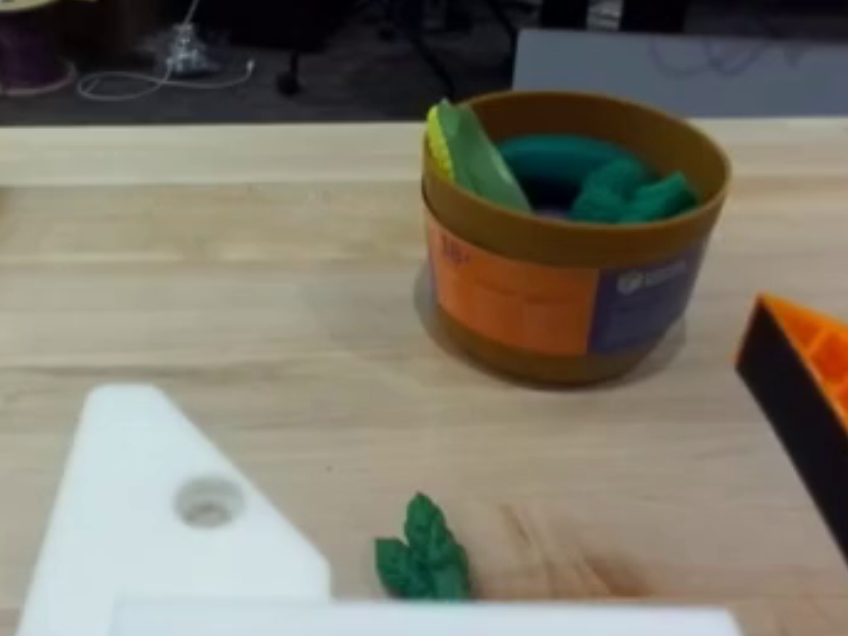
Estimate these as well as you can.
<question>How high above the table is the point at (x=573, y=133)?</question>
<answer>Its height is 7.9 cm.</answer>
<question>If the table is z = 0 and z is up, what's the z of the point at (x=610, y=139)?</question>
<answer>Its height is 7.9 cm.</answer>
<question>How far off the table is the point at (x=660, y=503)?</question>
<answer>Its height is 0.0 cm.</answer>
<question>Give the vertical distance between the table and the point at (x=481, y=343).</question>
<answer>It's 1.9 cm up.</answer>
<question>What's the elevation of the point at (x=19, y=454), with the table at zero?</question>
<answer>It's 0.0 cm up.</answer>
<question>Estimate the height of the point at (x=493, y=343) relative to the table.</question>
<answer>Its height is 2.2 cm.</answer>
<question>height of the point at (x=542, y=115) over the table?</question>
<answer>Its height is 8.7 cm.</answer>
